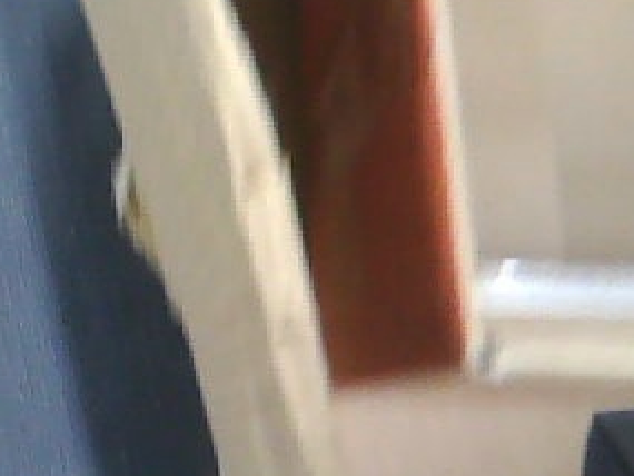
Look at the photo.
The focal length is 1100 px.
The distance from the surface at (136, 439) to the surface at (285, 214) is 18.2cm.
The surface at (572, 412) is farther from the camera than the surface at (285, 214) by 18.0cm.
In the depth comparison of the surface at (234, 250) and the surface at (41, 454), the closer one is the surface at (234, 250).
